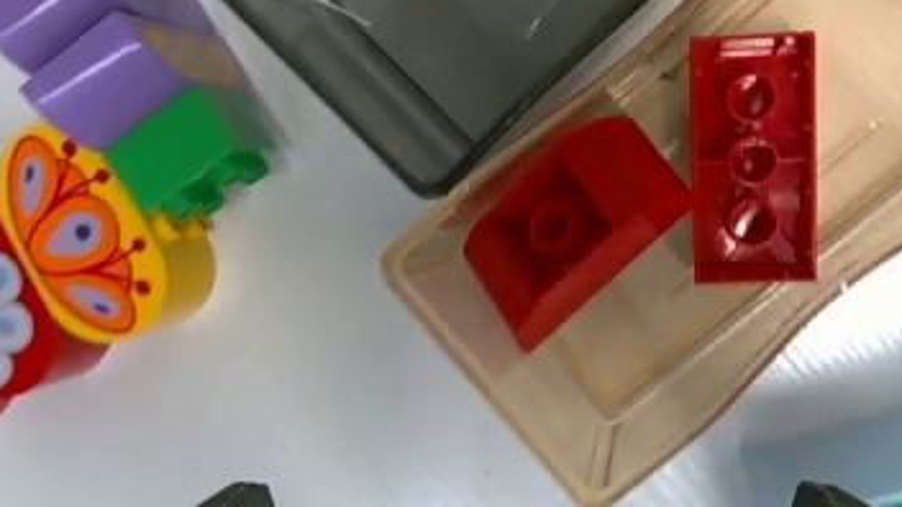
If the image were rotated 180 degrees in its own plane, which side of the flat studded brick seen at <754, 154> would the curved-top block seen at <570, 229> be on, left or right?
right
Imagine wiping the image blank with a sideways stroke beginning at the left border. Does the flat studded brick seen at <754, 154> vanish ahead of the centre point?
no
